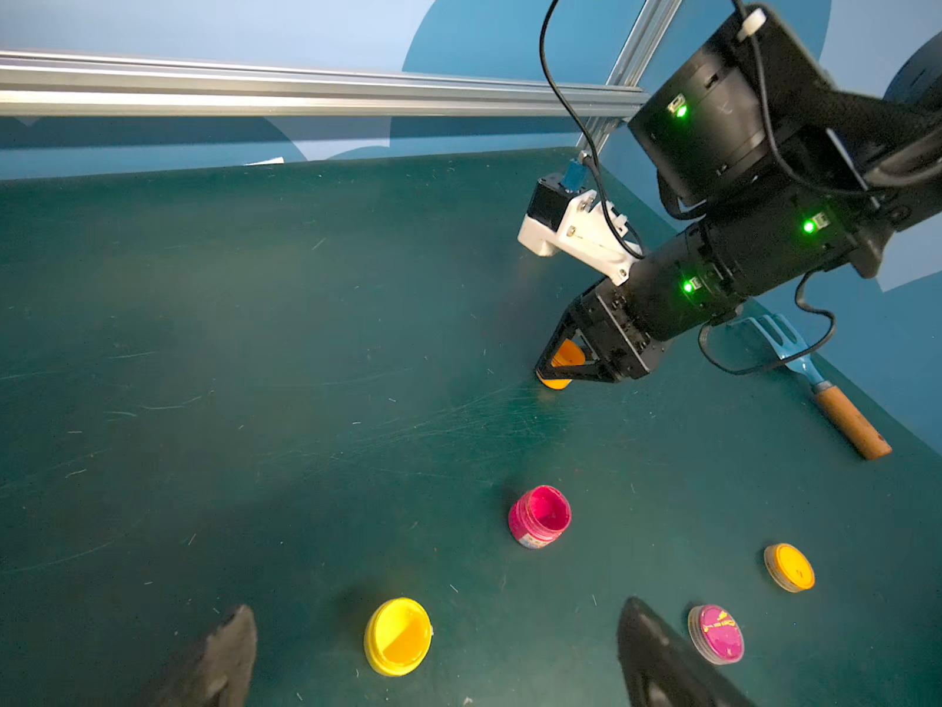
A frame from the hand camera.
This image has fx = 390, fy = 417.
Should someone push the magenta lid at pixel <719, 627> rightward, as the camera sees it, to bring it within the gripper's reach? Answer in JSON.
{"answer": "no"}
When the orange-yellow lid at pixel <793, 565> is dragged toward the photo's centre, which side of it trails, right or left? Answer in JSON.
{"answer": "right"}
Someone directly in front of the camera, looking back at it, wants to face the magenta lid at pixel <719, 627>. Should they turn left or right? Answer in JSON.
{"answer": "left"}
